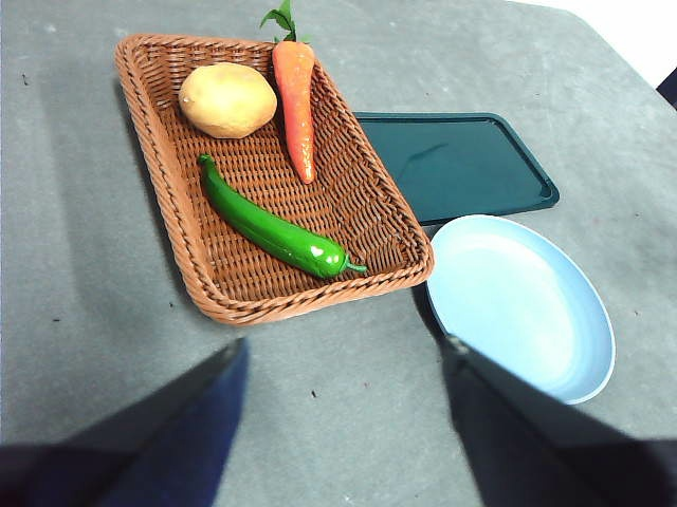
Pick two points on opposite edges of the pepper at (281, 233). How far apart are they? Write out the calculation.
Physical size ≈ 14.0 cm
Edges: (202, 179), (340, 274)
Apparent size = √((340 - 202)² + (274 - 179)²) = 168 px
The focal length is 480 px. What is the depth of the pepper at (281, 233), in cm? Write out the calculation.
Depth = focal length × physical size / apparent size = 480 × 14.0 / 168 = 40.0 cm
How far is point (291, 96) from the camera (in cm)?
44.5
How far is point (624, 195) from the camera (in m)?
0.665
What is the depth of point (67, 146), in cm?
39.9
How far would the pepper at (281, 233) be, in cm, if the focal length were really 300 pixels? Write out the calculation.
Depth = focal length × physical size / apparent size = 300 × 14.0 / 168 = 25.0 cm
